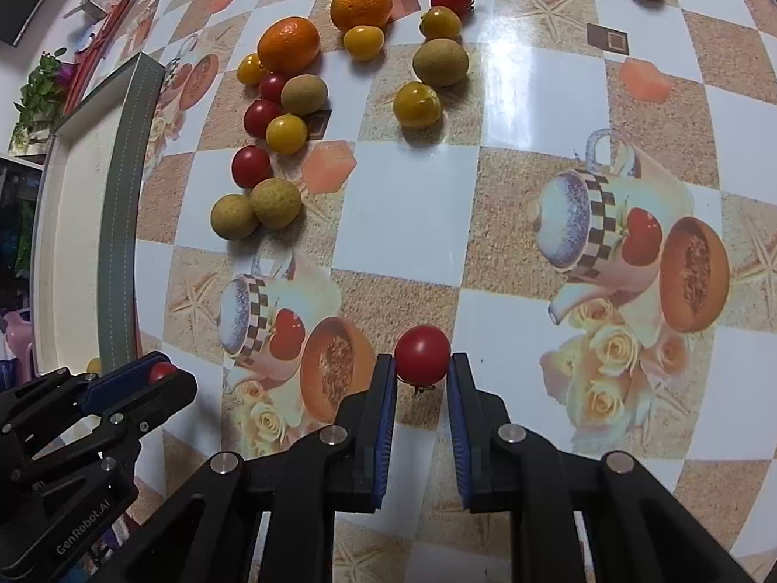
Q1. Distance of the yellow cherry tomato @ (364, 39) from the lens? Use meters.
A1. 0.161 m

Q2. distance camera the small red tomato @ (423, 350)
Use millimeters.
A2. 115 mm

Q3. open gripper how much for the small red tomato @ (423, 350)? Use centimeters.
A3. 1.8 cm

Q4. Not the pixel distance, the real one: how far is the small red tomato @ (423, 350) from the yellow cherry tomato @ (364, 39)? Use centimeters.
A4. 16.1 cm

